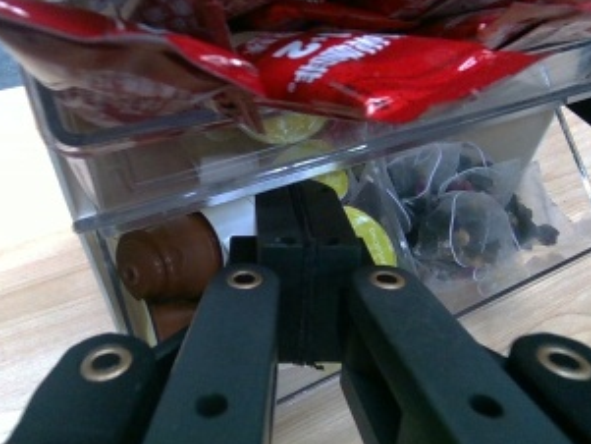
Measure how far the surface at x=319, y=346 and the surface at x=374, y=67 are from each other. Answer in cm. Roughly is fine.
around 6 cm

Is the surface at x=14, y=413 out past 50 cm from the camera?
no

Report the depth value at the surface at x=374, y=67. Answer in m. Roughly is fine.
around 0.06 m

